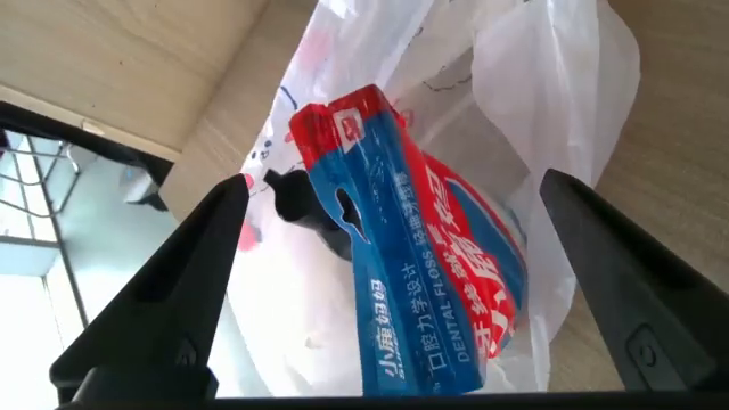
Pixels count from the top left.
I'm trying to figure out if the dental floss packet at pixel (422, 262) or the pump bottle at pixel (303, 205) is closer to the camera. Which? Answer: The dental floss packet
I'm trying to figure out if pixel (65, 167) or pixel (691, 183) is closer to the camera. Which? Answer: Pixel (691, 183)
I'm trying to figure out if pixel (43, 358) or pixel (83, 214) is closer to the camera. Which? Answer: Pixel (43, 358)
I'm trying to figure out if pixel (437, 147) or pixel (70, 243) is closer to the camera. Which? Answer: Pixel (437, 147)
So how far away from us is pixel (721, 80) in this picture? Answer: 21.7 centimeters
